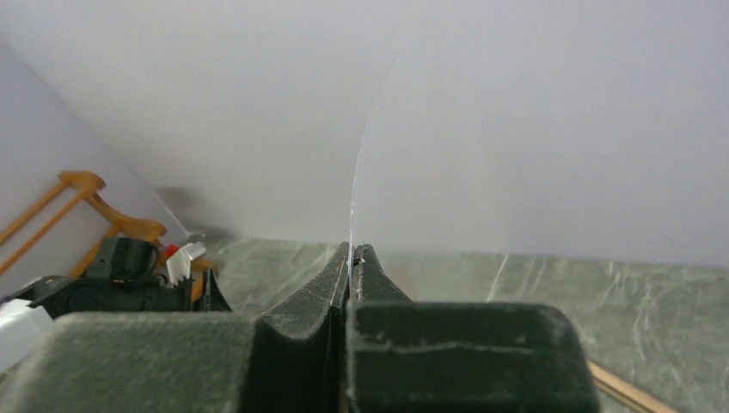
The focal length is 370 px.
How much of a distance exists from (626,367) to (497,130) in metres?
0.370

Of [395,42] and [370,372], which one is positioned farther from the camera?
[395,42]

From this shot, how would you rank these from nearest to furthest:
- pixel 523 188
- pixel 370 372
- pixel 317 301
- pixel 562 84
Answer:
pixel 370 372
pixel 317 301
pixel 562 84
pixel 523 188

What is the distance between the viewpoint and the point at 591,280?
599 mm

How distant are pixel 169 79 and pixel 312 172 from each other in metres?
0.278

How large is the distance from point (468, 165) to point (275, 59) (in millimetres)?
320

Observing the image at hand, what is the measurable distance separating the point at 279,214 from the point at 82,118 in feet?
1.456

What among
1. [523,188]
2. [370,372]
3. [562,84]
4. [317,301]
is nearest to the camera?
[370,372]

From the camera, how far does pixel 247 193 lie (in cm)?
78.0

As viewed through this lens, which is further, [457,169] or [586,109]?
[457,169]

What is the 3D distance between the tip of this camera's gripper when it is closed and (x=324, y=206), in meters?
0.590

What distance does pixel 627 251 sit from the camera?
1.950 ft

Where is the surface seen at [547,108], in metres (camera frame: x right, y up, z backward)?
(0.219, 0.119, -0.462)

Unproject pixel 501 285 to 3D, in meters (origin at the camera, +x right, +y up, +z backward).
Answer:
(0.223, -0.138, -0.637)

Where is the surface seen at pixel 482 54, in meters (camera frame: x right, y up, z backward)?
(0.132, 0.177, -0.438)

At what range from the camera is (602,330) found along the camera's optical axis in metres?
0.545

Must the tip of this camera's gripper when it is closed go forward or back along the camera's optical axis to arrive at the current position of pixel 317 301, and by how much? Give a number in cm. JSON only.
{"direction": "back", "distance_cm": 6.3}

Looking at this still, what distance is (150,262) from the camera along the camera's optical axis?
0.562 meters

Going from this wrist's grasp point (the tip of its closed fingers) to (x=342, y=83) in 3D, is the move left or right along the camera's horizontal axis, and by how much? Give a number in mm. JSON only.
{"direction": "left", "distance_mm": 35}

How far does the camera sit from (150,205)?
0.893 meters

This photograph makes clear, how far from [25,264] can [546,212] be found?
0.903 metres

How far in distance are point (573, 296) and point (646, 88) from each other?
0.330m

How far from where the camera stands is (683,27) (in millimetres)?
361

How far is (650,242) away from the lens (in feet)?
1.864

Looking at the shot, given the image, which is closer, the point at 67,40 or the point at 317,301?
the point at 317,301

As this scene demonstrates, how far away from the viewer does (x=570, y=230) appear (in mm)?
597

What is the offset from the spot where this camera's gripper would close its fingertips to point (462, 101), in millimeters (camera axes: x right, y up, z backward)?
(125, 155, -340)
